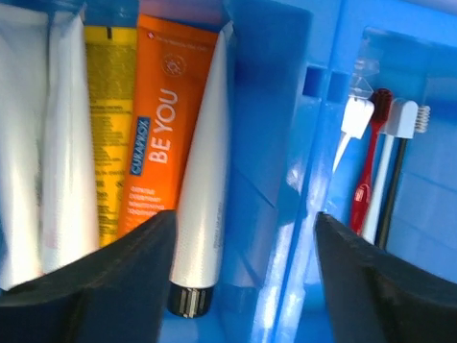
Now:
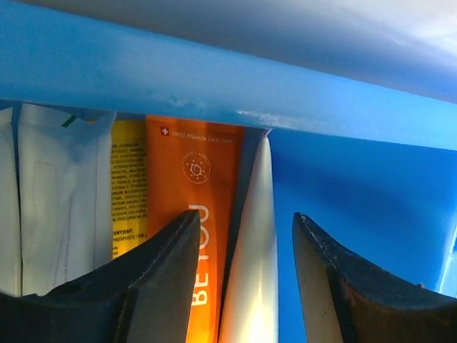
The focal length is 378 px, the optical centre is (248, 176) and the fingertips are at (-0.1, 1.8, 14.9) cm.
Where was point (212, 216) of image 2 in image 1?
[181, 102]
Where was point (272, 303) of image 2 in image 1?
[218, 170]
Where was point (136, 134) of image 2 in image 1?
[132, 38]
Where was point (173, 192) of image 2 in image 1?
[151, 80]
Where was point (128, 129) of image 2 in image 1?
[126, 35]
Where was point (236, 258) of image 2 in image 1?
[195, 135]
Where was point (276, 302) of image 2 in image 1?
[227, 171]
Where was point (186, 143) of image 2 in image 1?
[168, 47]
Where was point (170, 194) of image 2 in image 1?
[149, 81]
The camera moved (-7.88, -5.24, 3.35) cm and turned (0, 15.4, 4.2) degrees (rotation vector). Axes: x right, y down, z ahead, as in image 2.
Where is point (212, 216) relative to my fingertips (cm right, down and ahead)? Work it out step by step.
Same point in image 1: (181, 102)
Lens distortion: small
Corrected for the turn = (181, 102) rotated by (0, -15.4, -4.2) degrees = (62, 105)
Parallax in x = 62 - 212 = -150 px
Pixels from centre = 62 - 248 = -186 px
Depth = (focal length * move right - pixels from centre * move ahead) / parallax = (378 * (-7.88) - (-186) * 3.35) / (-150) = (-2978.64 - (-623.1)) / (-150) = -2355.54 / (-150) = 15.7 cm
Right of the camera = (x - centre x) * depth / focal length = (212 - 248) * 15.7 / 378 = -1.5 cm
Down from the camera = (y - centre y) * depth / focal length = (216 - 176) * 15.7 / 378 = 1.7 cm
Offset = (right, down, depth) - fingertips = (-1.5, 1.7, 15.7) - (-0.1, 1.8, 14.9) = (-1.4, -0.1, 0.8) cm
Is that point where the fingertips would close? maybe
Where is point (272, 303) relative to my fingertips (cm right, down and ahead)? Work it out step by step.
Same point in image 1: (218, 170)
Lens distortion: small
Corrected for the turn = (218, 170) rotated by (0, -15.4, -4.2) degrees = (111, 176)
Parallax in x = 111 - 272 = -161 px
Pixels from centre = 111 - 248 = -137 px
Depth = (focal length * move right - pixels from centre * move ahead) / parallax = (378 * (-7.88) - (-137) * 3.35) / (-161) = (-2978.64 - (-458.95)) / (-161) = -2519.69 / (-161) = 15.7 cm
Right of the camera = (x - centre x) * depth / focal length = (272 - 248) * 15.7 / 378 = 1.0 cm
Down from the camera = (y - centre y) * depth / focal length = (303 - 176) * 15.7 / 378 = 5.3 cm
Offset = (right, down, depth) - fingertips = (1.0, 5.3, 15.7) - (-0.1, 1.8, 14.9) = (1.1, 3.5, 0.8) cm
Is that point where the fingertips would close? no
